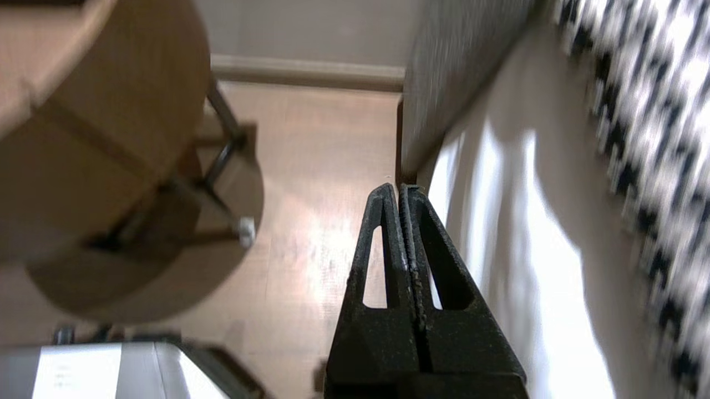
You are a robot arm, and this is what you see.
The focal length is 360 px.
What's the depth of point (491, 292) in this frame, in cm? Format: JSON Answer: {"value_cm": 27.9}
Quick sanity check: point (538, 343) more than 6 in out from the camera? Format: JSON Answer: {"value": true}
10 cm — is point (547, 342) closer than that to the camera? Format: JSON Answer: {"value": false}
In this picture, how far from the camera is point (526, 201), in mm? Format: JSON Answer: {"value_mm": 247}
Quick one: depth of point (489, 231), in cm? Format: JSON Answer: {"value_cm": 28.4}
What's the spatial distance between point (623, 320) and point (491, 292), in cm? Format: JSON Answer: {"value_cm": 10.0}
